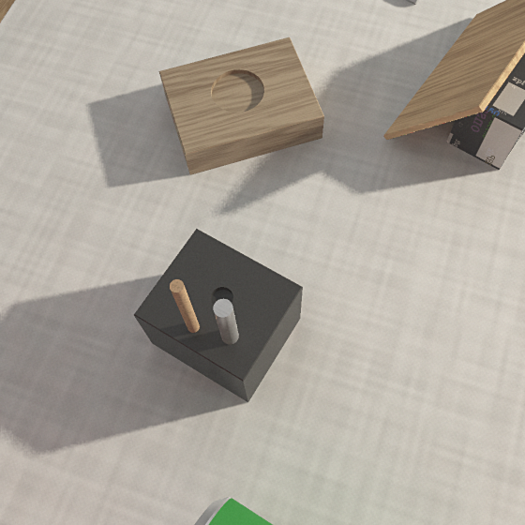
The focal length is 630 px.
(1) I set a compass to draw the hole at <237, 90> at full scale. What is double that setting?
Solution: 32 millimetres.
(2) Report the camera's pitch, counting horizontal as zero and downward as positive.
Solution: 66 degrees.
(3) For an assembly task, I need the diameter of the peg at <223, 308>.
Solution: 8 millimetres.
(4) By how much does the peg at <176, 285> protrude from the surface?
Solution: 51 millimetres.
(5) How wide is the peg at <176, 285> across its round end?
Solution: 6 millimetres.
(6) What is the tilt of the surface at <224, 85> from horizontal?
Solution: 0 degrees.
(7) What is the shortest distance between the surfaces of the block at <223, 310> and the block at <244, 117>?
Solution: 61 millimetres.
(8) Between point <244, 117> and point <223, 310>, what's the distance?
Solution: 155 millimetres.
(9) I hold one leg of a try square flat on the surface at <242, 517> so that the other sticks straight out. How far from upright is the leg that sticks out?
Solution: 63 degrees.
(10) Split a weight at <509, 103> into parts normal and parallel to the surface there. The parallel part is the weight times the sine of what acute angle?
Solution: 0 degrees.
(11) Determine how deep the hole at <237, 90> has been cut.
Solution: 3 millimetres.
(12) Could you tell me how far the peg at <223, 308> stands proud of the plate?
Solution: 38 millimetres.
